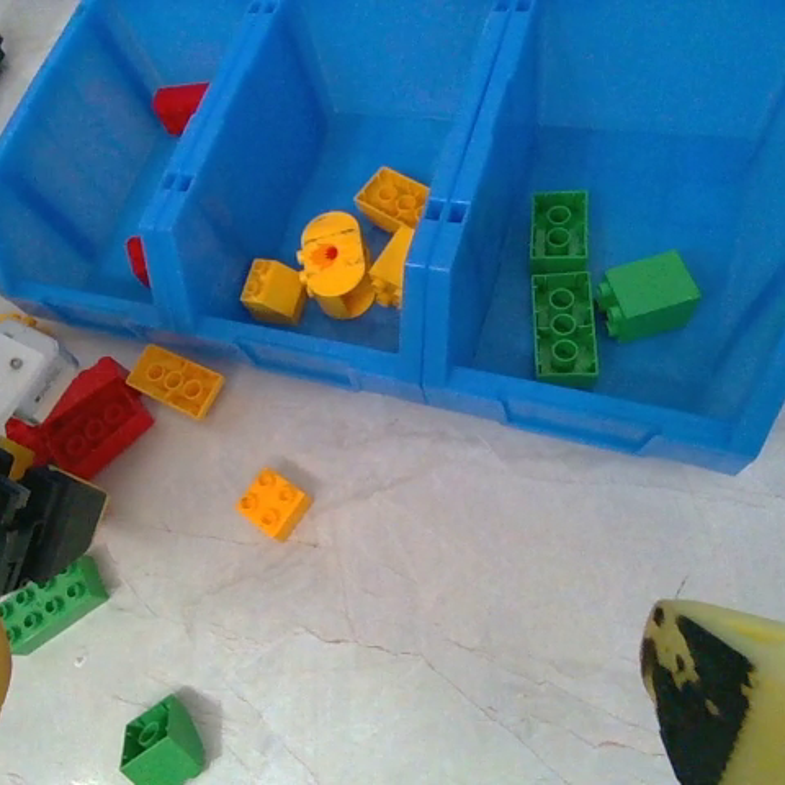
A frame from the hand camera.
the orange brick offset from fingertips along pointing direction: 24 cm
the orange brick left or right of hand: left
